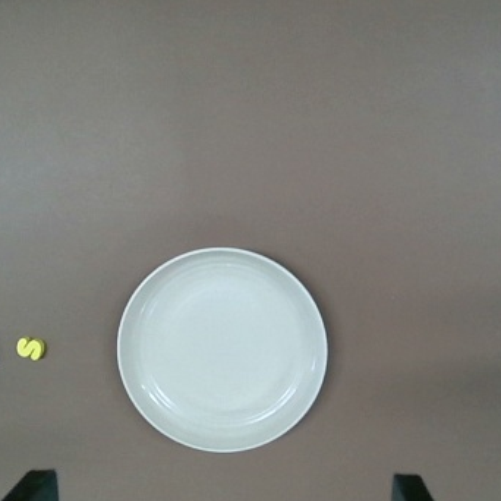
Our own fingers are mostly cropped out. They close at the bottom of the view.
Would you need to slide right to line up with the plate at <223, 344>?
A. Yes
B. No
B. No
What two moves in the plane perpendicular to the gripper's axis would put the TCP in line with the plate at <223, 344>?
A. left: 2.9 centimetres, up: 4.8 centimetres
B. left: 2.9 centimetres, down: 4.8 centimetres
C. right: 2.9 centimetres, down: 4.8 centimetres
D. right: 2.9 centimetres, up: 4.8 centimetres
B. left: 2.9 centimetres, down: 4.8 centimetres
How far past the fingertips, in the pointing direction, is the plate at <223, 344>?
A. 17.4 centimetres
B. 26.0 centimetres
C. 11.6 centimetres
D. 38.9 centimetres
D. 38.9 centimetres
